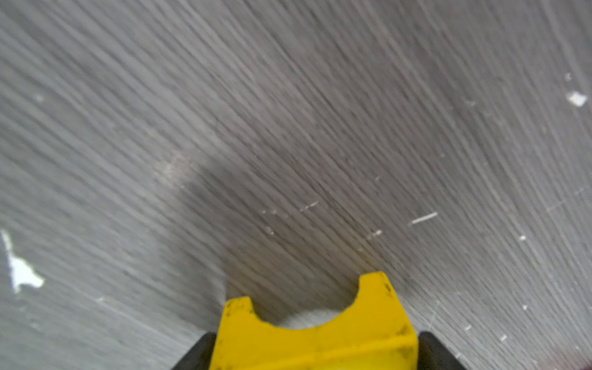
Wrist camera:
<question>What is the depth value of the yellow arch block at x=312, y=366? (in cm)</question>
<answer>Approximately 6.9 cm.</answer>
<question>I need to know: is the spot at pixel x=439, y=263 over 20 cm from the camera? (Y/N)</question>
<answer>N.</answer>
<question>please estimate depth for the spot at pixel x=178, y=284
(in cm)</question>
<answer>Approximately 9.1 cm.</answer>
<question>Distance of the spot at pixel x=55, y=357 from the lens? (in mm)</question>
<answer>Approximately 97 mm.</answer>
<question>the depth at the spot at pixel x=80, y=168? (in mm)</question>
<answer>Approximately 76 mm.</answer>
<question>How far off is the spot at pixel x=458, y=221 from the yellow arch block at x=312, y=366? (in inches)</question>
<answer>Approximately 2.6 in.</answer>
